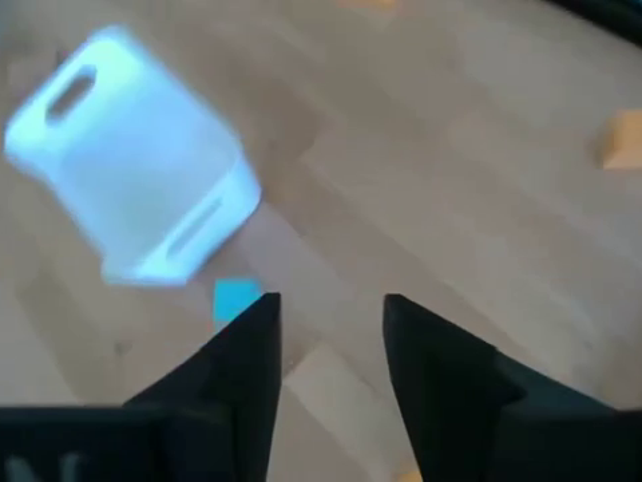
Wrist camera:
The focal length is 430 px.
Q: Which one is more in the foreground, the spot at pixel (253, 372) or the spot at pixel (512, 90)? Use a full sentence.
A: Of the spot at pixel (253, 372) and the spot at pixel (512, 90), nearest the camera position is the spot at pixel (253, 372).
Q: What's the depth to the spot at pixel (589, 133) in cm? Use a full sentence.
A: The spot at pixel (589, 133) appears at a camera distance of 34.9 cm.
Q: distance camera the spot at pixel (146, 358)
Give it in cm. Use a full sentence.
A: The camera is separated from the spot at pixel (146, 358) by 36.5 cm.
Q: From the viewpoint of this shot, is the spot at pixel (463, 260) under 25 cm away? True or false?
A: false
